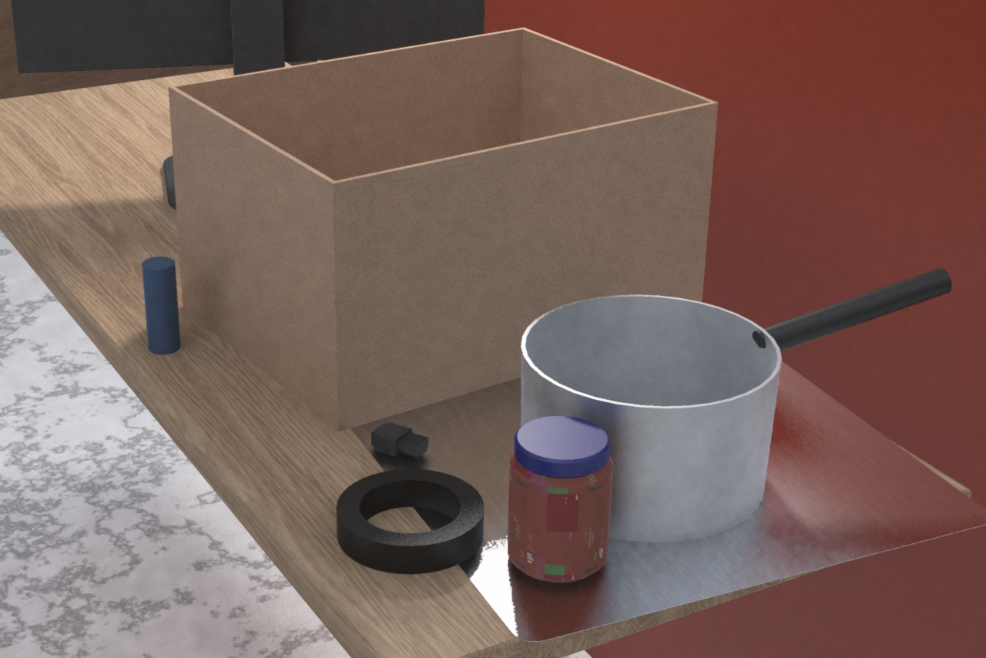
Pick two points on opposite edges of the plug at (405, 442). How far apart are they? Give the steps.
Actual span ≈ 4.7 cm
Edges: (371, 432), (426, 449)
Apparent span = sqrt((426 - 371)^2 + (449 - 432)^2) = 58 px
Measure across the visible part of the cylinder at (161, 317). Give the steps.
Actual span ≈ 9.0 cm
Edges: (158, 256), (164, 354)
Apparent span = sqrt((164 - 158)^2 + (354 - 256)^2) = 98 px
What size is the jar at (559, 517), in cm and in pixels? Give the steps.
Actual span ≈ 11.8 cm
Edges: (558, 582), (562, 416)
Apparent span = sqrt((562 - 558)^2 + (582 - 416)^2) = 166 px
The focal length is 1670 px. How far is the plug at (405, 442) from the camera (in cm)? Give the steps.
Depth = focal length * actual span / apparent span = 1670 * 4.7 / 58 = 135.3 cm
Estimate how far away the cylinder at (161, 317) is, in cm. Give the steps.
Depth = focal length * actual span / apparent span = 1670 * 9.0 / 98 = 153.4 cm
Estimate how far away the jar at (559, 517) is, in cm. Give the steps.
Depth = focal length * actual span / apparent span = 1670 * 11.8 / 166 = 118.7 cm
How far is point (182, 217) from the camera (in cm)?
156.6
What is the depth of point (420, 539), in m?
1.202
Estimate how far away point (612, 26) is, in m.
2.072
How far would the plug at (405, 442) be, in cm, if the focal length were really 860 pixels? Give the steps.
Depth = focal length * actual span / apparent span = 860 * 4.7 / 58 = 69.7 cm
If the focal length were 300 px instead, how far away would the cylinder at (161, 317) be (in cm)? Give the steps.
Depth = focal length * actual span / apparent span = 300 * 9.0 / 98 = 27.6 cm
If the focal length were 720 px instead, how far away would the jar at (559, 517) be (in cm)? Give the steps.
Depth = focal length * actual span / apparent span = 720 * 11.8 / 166 = 51.2 cm
